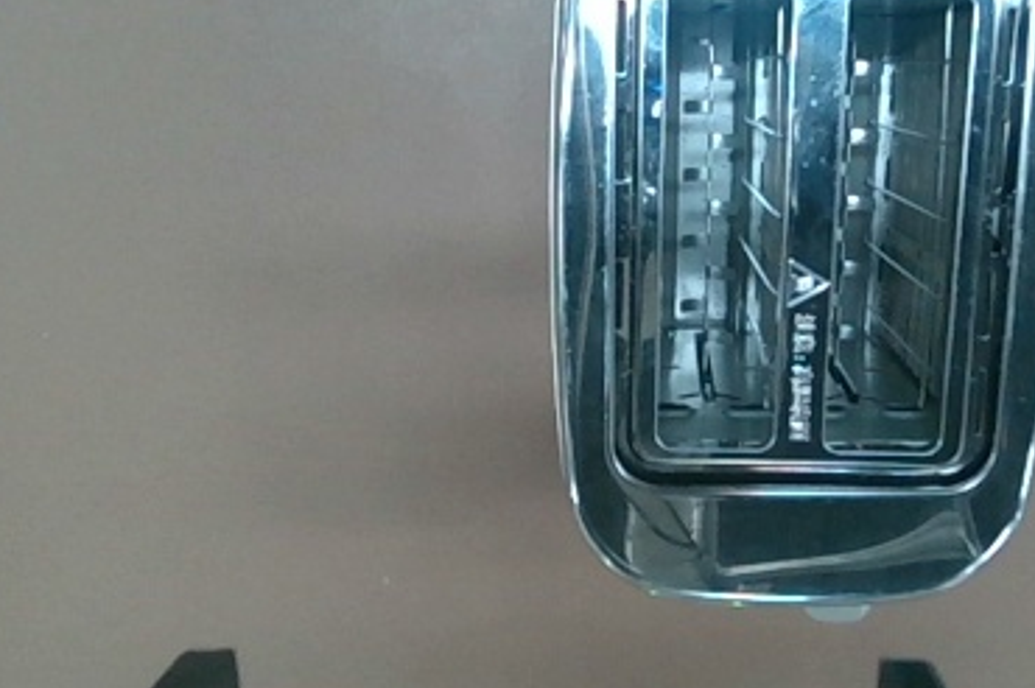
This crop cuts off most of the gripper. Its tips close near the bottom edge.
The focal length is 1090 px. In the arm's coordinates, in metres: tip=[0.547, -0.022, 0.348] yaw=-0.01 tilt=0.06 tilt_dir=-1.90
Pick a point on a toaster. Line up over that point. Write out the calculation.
Toaster: at (815, 300)
Spot straight below the gripper: (608, 388)
Offset right in the image ≈ 0.062 m
Offset up in the image ≈ 0.027 m
Image right, in the arm's axes = (cos(yaw), sin(yaw)) = (cos(-0.01), sin(-0.01)) = (1.000, -0.010)
Image up, in the arm's axes = (-sin(yaw), cos(yaw)) = (0.010, 1.000)
Move = offset right × image right + offset up × image up = 0.062 × (1.000, -0.010) + 0.027 × (0.010, 1.000) = (0.062, 0.026) m
New position = tip + move = (0.547, -0.022) + (0.062, 0.026) = (0.609, 0.004) m
Distance to move = √(0.062² + 0.026²) = 0.067 m
Lined up to begin with (within 0.02 m)? 0.067 ≥ 0.02, so no
